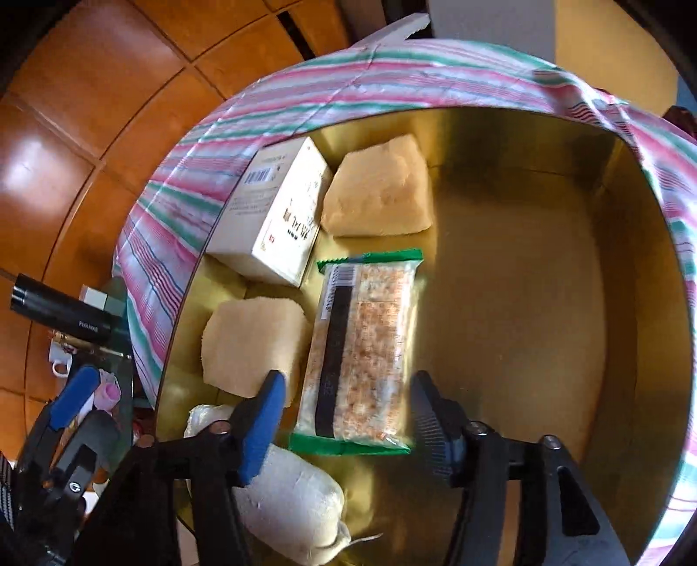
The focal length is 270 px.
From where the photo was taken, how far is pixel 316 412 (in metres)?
0.12

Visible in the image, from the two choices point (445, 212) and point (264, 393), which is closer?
point (264, 393)

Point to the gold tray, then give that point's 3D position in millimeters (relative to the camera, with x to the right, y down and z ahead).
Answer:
(523,305), at (92, 0, 118)

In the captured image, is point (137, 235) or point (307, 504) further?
point (137, 235)

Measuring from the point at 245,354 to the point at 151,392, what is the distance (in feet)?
0.60

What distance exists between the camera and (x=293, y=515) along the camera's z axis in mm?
81

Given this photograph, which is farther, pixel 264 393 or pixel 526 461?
pixel 264 393

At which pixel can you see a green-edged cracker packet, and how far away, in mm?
(362, 348), 118 mm

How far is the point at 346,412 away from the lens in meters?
0.11

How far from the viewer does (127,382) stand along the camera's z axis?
0.812 feet

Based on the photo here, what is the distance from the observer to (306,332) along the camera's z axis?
0.13 metres

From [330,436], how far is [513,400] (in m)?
0.09

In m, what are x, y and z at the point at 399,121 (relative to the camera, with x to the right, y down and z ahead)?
(0.033, -0.116, 0.138)

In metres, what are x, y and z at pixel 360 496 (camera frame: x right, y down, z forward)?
(0.007, 0.103, 0.117)

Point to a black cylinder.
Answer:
(61, 314)

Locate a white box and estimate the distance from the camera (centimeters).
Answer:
[279,218], 14.6 centimeters

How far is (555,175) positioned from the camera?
4.91 inches

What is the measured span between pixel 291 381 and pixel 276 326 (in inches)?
1.09

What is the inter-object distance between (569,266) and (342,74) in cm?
37.1

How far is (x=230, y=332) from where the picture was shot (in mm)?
136

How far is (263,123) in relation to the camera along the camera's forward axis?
30.7cm
